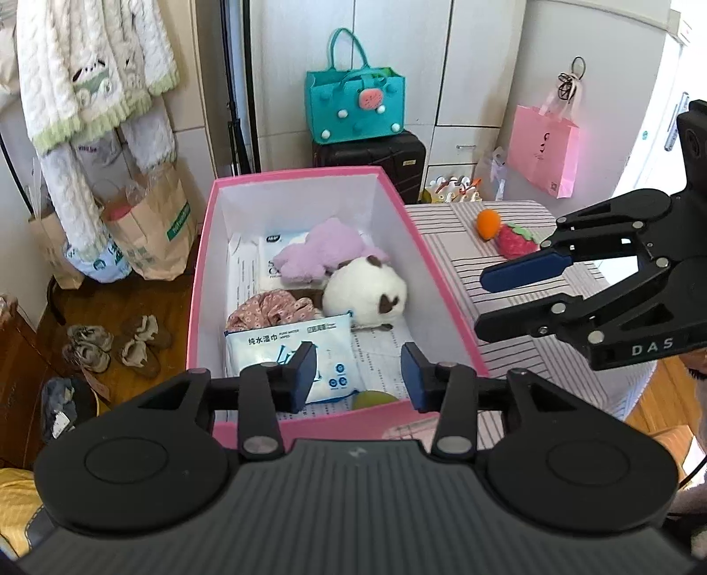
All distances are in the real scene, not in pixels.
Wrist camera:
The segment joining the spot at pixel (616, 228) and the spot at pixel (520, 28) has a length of 51.6 inches.
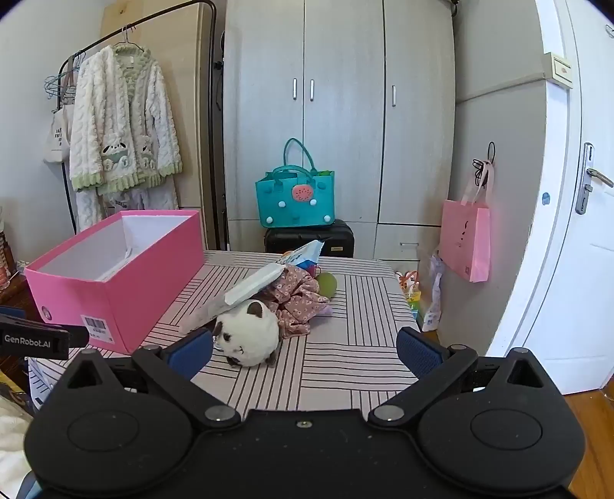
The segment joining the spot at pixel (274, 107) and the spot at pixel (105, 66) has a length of 29.6 inches.
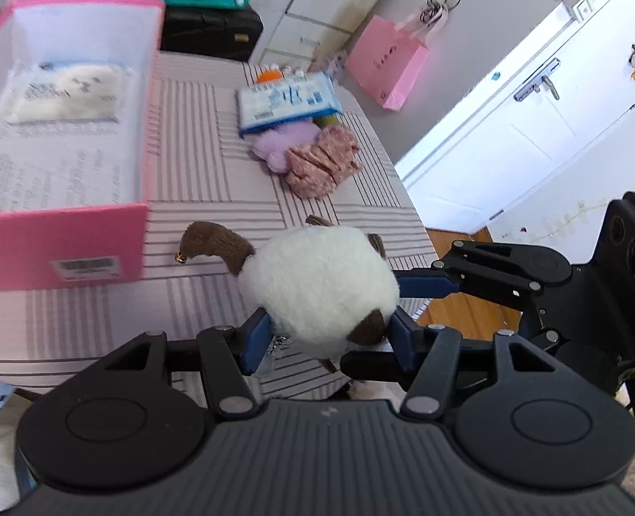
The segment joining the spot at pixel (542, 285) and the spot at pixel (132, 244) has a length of 9.8 inches.
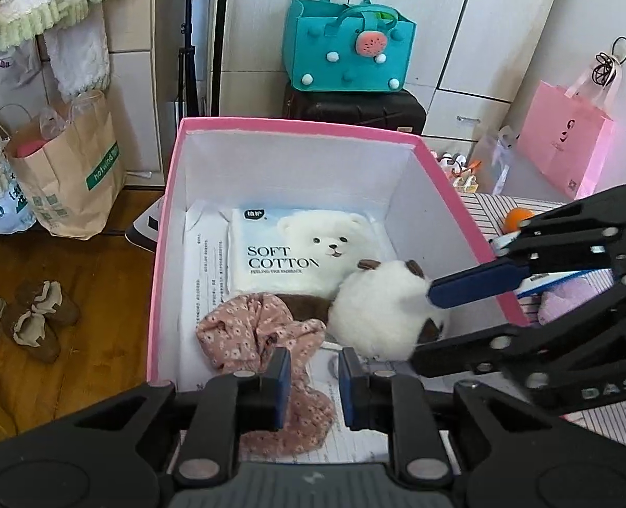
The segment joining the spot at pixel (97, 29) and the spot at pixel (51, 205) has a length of 19.0 inches.
